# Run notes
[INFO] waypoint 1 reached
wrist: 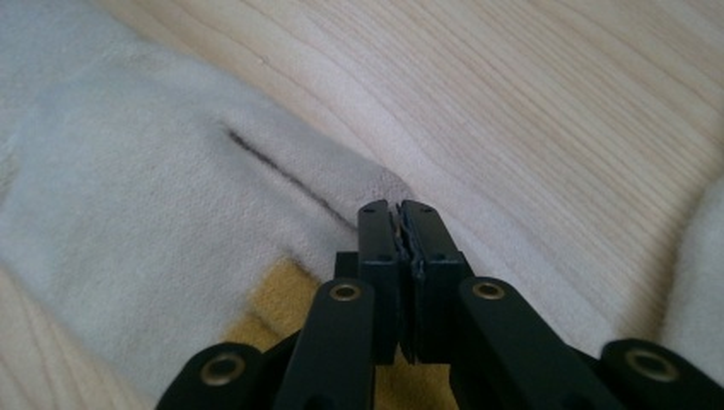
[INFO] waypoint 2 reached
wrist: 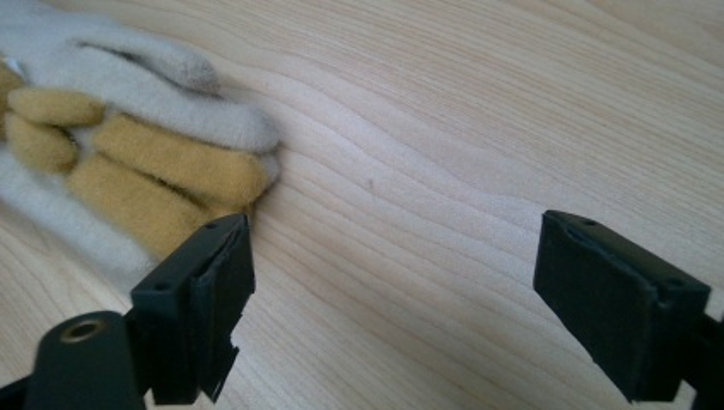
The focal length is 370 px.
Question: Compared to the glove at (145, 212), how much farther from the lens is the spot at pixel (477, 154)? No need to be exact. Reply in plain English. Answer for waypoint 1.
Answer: Compared with the glove at (145, 212), the spot at pixel (477, 154) is farther from the lens by 0.04 m.

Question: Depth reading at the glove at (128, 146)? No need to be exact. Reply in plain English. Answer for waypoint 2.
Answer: The glove at (128, 146) has a depth from the camera of 0.14 m.

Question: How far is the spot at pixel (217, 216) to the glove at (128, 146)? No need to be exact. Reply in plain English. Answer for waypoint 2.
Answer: The actual distance between the spot at pixel (217, 216) and the glove at (128, 146) is close to 0.04 m.

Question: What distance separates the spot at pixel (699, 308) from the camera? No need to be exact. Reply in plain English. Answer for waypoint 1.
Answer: The depth of the spot at pixel (699, 308) is 0.11 m.

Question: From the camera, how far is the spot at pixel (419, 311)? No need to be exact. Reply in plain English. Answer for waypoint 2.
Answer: The image puts the spot at pixel (419, 311) at a depth of 0.13 m.

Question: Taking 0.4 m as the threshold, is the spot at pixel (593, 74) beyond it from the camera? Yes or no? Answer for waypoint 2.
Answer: no

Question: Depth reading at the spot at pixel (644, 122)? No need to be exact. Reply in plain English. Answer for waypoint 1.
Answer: The estimated depth of the spot at pixel (644, 122) from the camera is 0.13 m.

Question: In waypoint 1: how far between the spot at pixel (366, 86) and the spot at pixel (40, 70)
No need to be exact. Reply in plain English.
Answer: The Euclidean distance from the spot at pixel (366, 86) to the spot at pixel (40, 70) measures 0.10 m.

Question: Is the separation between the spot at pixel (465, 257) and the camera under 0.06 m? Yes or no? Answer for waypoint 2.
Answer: no

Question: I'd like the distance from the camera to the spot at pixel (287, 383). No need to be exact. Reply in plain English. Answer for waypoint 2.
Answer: Looking through the camera, the spot at pixel (287, 383) is about 0.13 m away.

